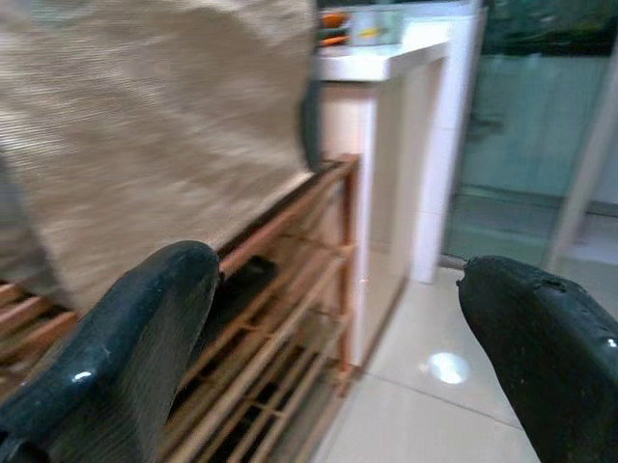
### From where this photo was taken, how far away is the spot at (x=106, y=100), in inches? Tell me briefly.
The spot at (x=106, y=100) has a depth from the camera of 10.7 inches.

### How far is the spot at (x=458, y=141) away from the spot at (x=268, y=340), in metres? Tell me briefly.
Going straight from the spot at (x=458, y=141) to the spot at (x=268, y=340) covers 0.771 metres.

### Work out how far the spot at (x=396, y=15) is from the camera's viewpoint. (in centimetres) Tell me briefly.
Along the camera's viewing axis, the spot at (x=396, y=15) is 93.7 centimetres out.

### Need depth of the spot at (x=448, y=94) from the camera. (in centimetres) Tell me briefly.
The camera sees the spot at (x=448, y=94) at a depth of 100.2 centimetres.

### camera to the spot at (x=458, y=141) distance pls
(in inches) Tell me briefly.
The spot at (x=458, y=141) appears at a camera distance of 41.7 inches.

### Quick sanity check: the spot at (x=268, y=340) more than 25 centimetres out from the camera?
Yes

